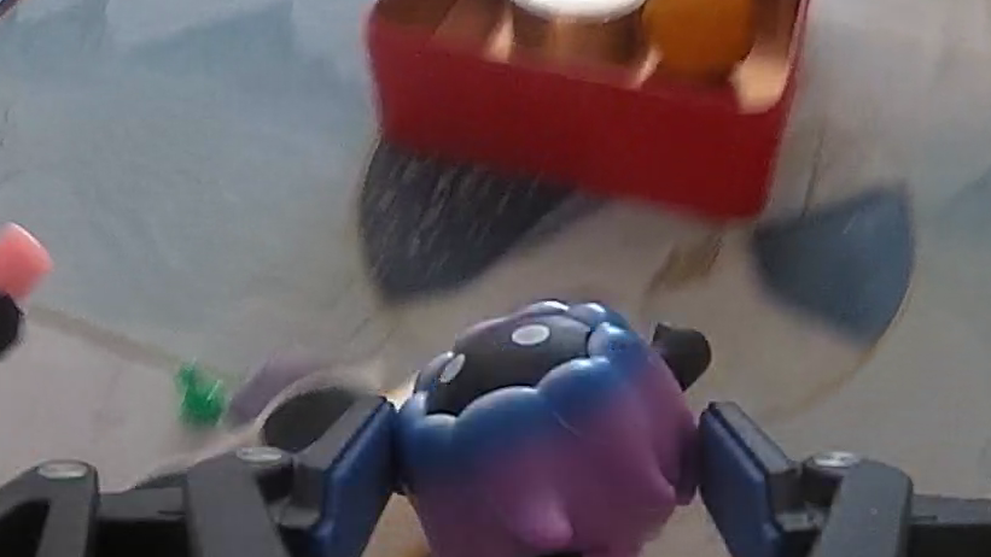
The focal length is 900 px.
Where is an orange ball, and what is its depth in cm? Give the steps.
Pixel: (699, 18)
Edge pixels: (642, 19), (757, 19)
Size in the image = 757 - 642 = 115 px
Real size ≈ 5.3 cm
Depth = focal length × real size / size in the image = 900 × 5.3 / 115 = 41.5 cm
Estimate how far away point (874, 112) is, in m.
0.426
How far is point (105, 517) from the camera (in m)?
0.083
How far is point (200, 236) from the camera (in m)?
0.373
